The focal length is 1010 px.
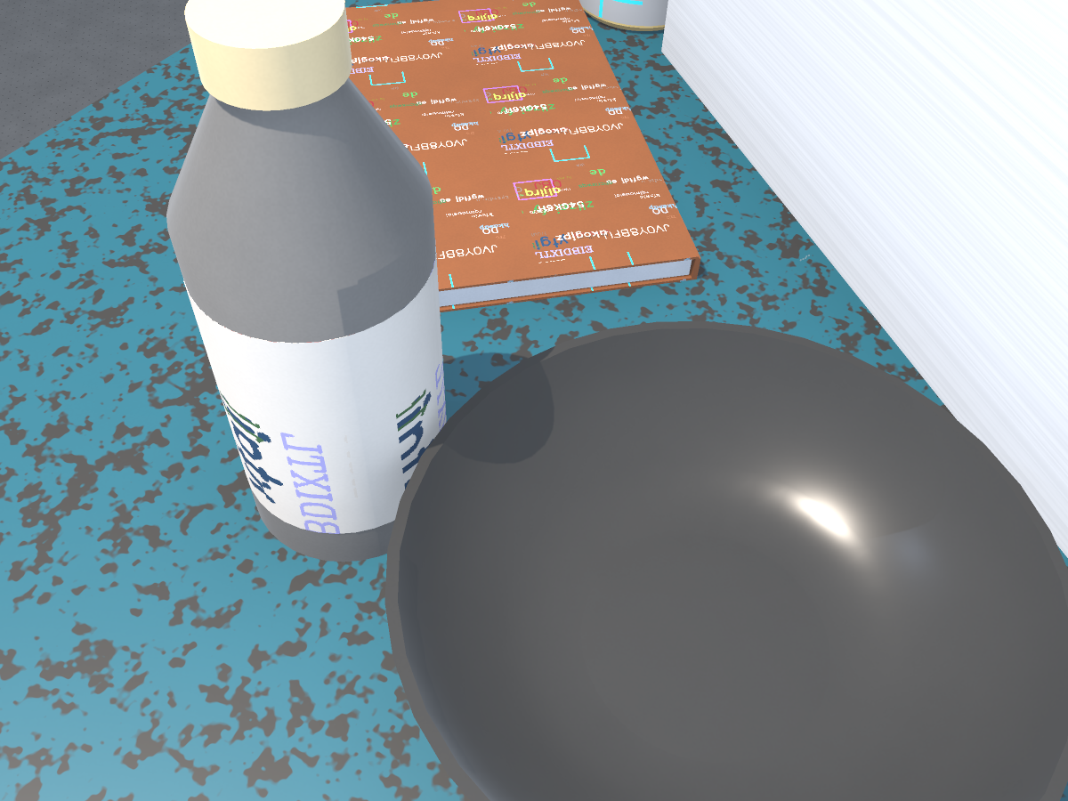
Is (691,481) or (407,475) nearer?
(407,475)

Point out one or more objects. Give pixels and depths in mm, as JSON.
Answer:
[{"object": "book", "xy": [520, 149], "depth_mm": 402}, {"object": "bowl", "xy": [725, 584], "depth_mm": 285}]

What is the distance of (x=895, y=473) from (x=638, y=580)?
7.9cm

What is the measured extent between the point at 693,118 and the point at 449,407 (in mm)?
192

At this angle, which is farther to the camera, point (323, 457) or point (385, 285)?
point (323, 457)

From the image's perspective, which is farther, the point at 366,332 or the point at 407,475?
the point at 407,475

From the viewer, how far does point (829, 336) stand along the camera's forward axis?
13.98 inches

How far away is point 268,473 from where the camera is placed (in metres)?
0.265

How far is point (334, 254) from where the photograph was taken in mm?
209

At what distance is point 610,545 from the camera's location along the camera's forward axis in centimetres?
29.2

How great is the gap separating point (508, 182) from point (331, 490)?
17.0cm

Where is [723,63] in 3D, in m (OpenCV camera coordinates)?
(0.079, -0.140, 0.421)

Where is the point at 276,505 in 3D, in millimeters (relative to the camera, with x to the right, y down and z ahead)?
(-71, 29, 277)

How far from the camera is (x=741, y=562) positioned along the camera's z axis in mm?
290

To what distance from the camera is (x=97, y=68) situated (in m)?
1.978

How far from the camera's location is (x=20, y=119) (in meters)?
1.864

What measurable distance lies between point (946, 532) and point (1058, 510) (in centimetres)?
4.8

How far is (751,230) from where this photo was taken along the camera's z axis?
15.39 inches
